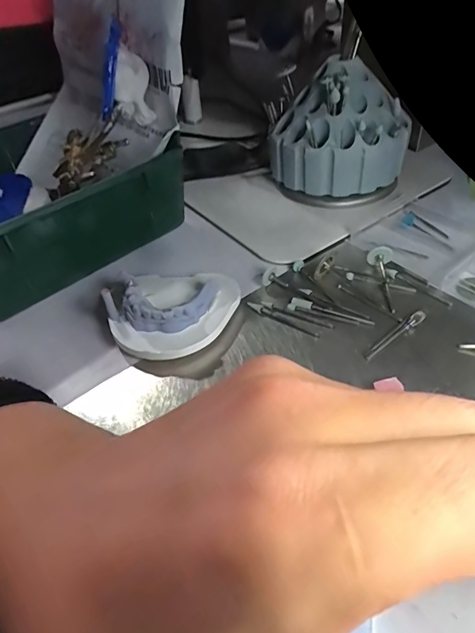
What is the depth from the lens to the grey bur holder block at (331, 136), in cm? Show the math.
Edges: (335, 55), (335, 199)
Real size across the line of sight ≈ 10.8 cm
Apparent size = 199 − 55 = 144 px
Focal length ≈ 420 px
Depth = focal length × real size / apparent size = 420 × 10.8 / 144 = 31.5 cm
